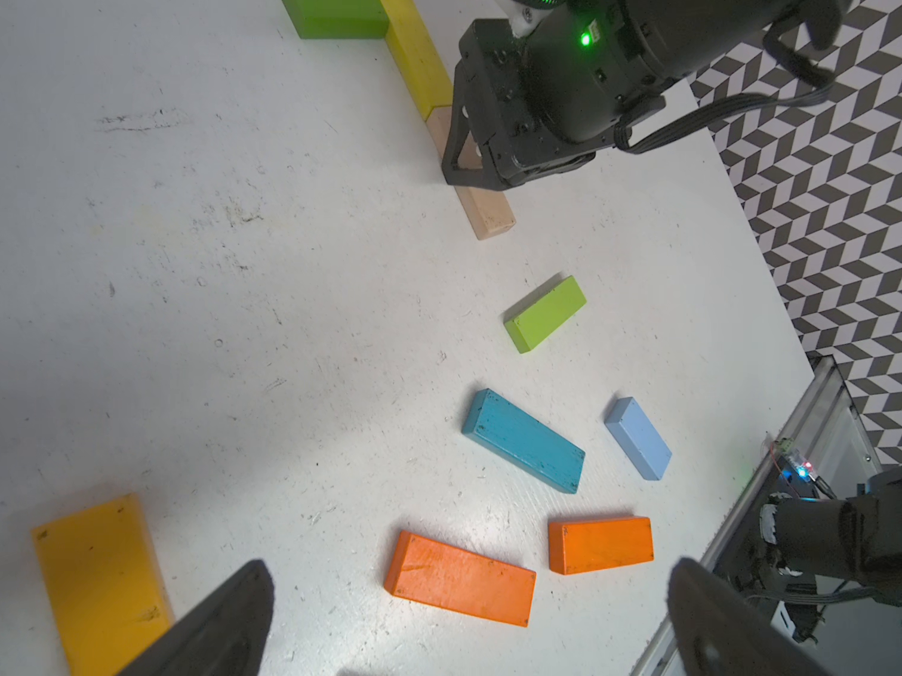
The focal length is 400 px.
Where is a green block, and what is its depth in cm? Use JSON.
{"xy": [332, 6], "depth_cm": 25.5}
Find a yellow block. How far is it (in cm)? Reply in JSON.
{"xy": [94, 548], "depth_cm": 15.1}
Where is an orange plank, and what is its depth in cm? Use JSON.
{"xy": [440, 575], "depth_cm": 21.7}
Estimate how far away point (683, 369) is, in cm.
39.0
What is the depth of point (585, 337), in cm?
33.1
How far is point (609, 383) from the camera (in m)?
0.332
